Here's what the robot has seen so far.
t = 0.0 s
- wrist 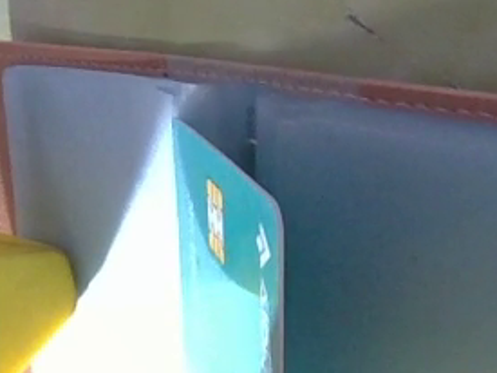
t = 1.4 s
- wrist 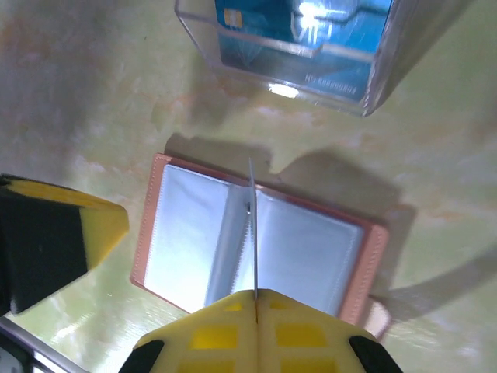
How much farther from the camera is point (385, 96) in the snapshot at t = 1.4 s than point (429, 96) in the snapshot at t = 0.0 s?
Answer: 5.8 cm.
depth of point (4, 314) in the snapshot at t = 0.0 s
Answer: 13.8 cm.
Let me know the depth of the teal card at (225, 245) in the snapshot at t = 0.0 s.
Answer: 11.3 cm.
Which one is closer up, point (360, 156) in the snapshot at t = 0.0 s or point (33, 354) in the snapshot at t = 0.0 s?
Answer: Point (360, 156) in the snapshot at t = 0.0 s.
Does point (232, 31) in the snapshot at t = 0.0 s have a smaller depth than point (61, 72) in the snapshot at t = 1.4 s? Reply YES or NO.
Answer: YES.
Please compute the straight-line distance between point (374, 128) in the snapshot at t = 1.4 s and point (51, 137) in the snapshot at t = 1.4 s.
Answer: 26.5 cm.
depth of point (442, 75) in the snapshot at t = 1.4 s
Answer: 14.6 cm.
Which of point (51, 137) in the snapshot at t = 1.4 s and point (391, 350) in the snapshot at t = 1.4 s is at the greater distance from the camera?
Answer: Point (51, 137) in the snapshot at t = 1.4 s.
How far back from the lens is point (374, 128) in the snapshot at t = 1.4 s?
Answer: 16.1 cm.
